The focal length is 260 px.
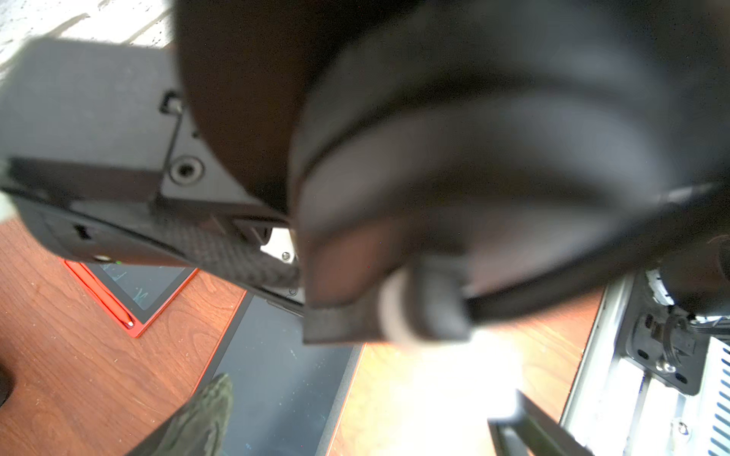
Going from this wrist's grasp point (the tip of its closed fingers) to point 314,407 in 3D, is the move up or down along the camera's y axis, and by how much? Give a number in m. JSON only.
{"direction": "down", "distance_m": 0.105}

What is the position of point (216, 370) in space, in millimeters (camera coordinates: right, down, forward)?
(-144, 128, 256)

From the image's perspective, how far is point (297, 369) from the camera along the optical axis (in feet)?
0.83

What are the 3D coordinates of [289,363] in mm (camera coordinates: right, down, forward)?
(-71, 121, 257)

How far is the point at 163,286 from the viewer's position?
280 millimetres

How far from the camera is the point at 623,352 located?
0.26 meters

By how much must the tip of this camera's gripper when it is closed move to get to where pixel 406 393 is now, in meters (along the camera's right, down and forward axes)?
(0.045, 0.095, 0.153)

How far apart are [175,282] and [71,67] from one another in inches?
10.13

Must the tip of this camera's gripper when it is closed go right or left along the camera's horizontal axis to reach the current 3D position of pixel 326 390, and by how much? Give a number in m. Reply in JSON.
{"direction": "left", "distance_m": 0.033}

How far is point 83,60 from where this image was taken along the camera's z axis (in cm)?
7.4

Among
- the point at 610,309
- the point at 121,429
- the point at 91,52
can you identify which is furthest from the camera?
the point at 610,309

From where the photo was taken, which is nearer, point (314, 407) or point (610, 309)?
point (314, 407)

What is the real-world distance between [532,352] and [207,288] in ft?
1.14

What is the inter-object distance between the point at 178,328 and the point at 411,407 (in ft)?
0.82

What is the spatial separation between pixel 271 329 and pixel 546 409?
280 mm

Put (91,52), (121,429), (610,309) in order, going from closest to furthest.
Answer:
(91,52)
(121,429)
(610,309)

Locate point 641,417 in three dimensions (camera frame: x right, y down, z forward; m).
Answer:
(0.264, 0.160, 0.238)

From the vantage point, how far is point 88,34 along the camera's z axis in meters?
0.35

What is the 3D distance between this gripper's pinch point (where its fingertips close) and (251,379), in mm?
208

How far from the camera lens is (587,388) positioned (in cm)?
24.7

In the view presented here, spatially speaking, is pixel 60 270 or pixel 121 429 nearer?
pixel 121 429

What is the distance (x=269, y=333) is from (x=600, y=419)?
1.076 ft

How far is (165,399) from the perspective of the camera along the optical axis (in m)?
0.25

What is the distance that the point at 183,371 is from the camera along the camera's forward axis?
256mm

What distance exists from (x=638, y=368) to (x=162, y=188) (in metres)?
0.40

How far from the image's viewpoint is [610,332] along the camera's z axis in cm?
26.2

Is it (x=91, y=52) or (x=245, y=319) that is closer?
(x=91, y=52)
